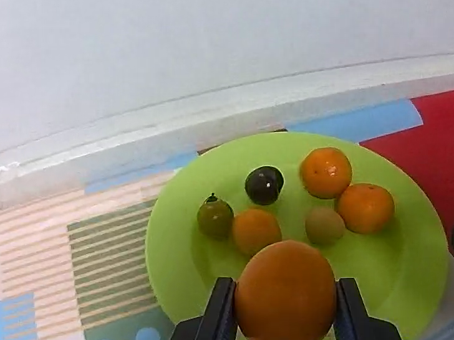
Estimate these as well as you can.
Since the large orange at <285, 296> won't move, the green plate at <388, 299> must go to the left in the image to meet it.
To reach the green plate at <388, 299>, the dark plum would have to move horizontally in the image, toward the right.
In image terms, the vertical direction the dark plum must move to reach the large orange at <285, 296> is down.
